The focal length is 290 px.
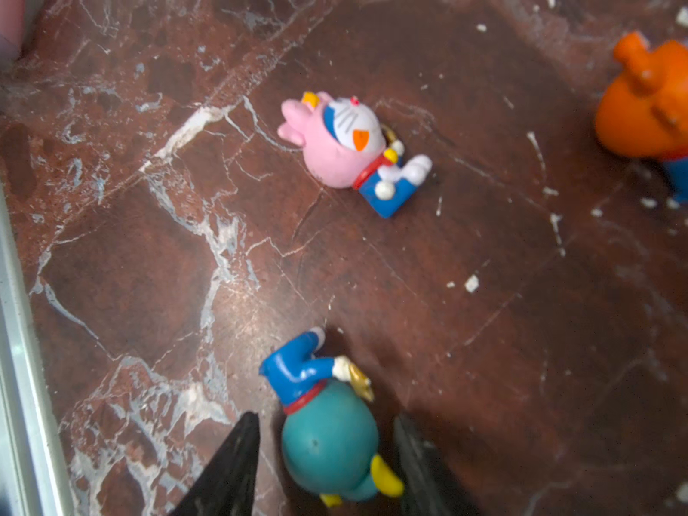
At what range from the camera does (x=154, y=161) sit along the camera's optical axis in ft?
0.45

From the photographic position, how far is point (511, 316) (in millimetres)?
101

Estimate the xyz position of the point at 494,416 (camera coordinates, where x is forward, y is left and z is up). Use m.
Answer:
(0.096, -0.048, -0.047)

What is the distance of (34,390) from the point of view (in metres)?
0.12

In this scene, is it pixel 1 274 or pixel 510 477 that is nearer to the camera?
pixel 510 477

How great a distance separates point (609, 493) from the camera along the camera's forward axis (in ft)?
0.29

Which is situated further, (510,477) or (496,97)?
(496,97)

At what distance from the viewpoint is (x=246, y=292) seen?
11.7cm

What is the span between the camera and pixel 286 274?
0.12 meters

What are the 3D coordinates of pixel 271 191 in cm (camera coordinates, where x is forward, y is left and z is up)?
(12.4, 3.2, 2.7)

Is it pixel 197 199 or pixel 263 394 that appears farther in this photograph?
pixel 197 199

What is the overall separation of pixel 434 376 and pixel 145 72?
198 millimetres

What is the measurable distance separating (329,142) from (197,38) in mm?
117

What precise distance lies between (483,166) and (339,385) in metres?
0.09

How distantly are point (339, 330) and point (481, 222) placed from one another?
0.207 ft

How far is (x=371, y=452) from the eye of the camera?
0.08 m

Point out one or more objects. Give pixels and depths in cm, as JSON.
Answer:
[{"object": "red-brown marble tabletop", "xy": [523, 321], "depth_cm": 10.0}]

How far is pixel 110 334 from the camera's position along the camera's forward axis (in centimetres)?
12.3
